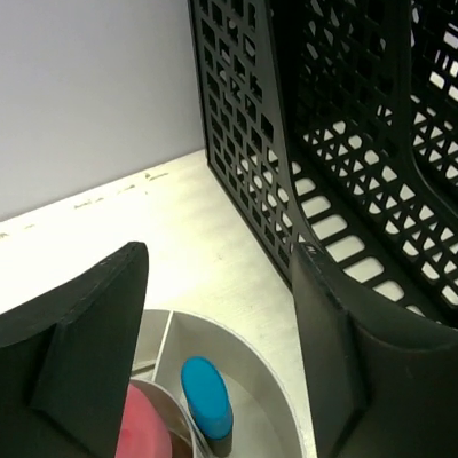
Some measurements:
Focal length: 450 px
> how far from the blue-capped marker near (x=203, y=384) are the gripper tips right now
My estimate: 0.057 m.
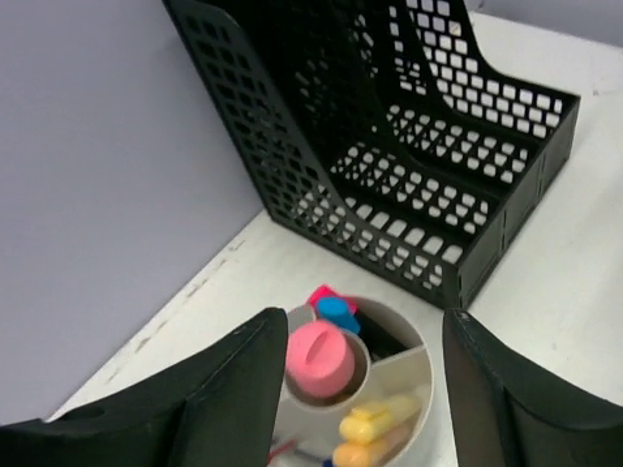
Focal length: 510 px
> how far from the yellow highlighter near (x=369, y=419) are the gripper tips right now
My estimate: 0.186 m.
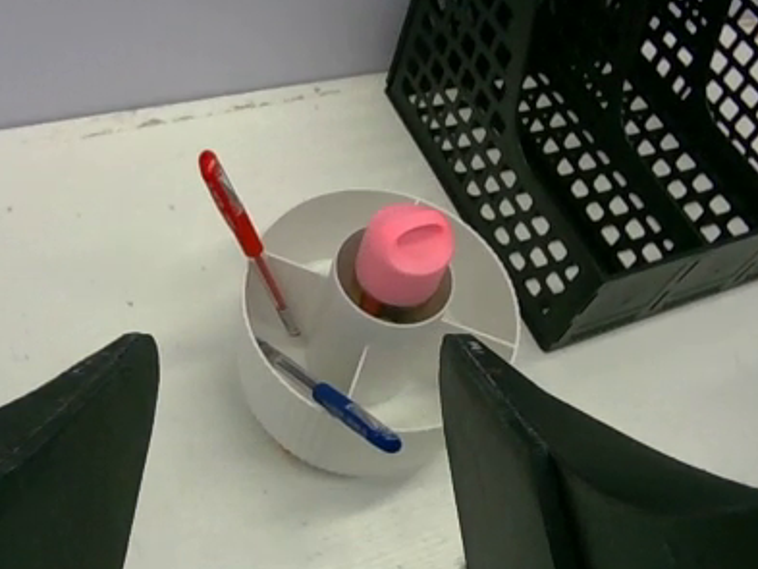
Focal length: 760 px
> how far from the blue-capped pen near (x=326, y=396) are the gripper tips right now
My estimate: 0.204 m.
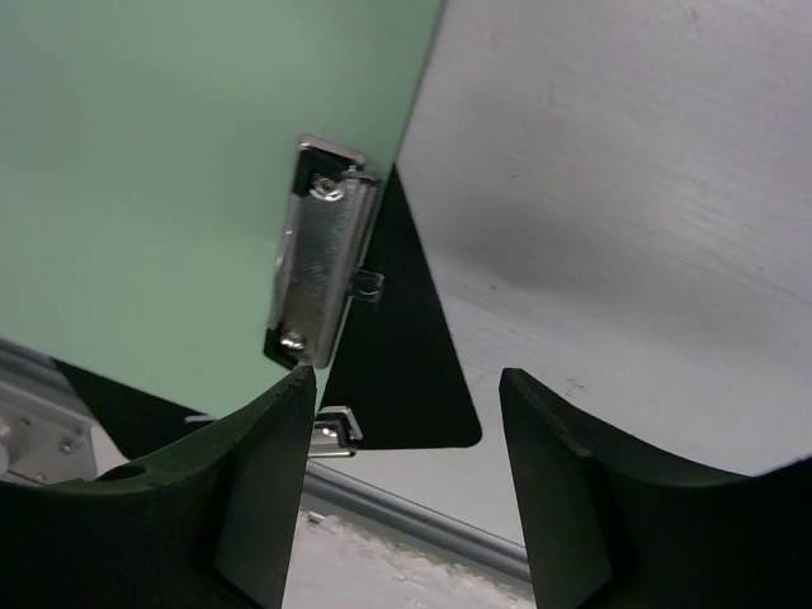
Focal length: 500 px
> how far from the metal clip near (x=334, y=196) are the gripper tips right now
My estimate: 0.066 m.
